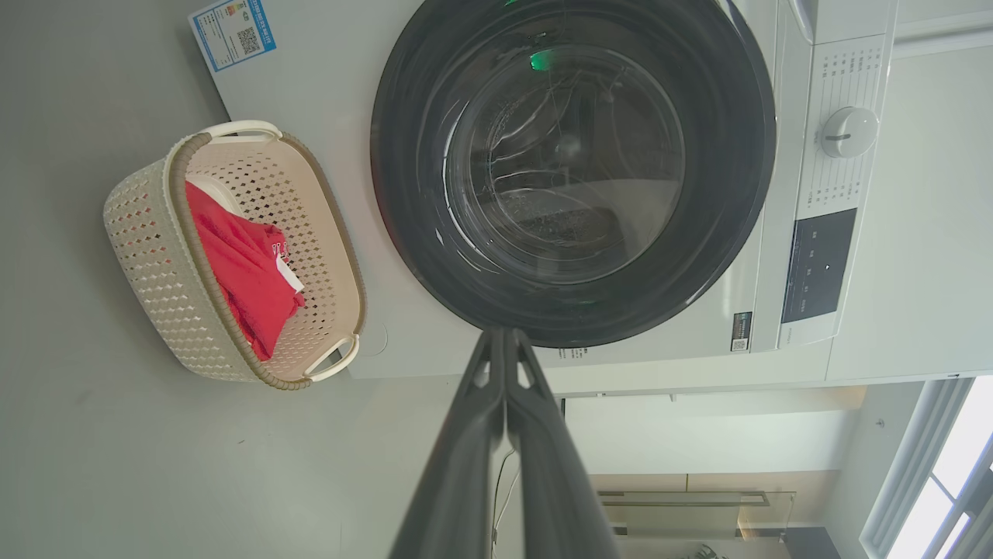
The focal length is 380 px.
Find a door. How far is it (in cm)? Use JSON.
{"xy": [574, 171], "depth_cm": 50.7}
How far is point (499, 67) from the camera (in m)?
0.434
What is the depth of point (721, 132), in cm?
41.4
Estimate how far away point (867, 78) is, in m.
0.376
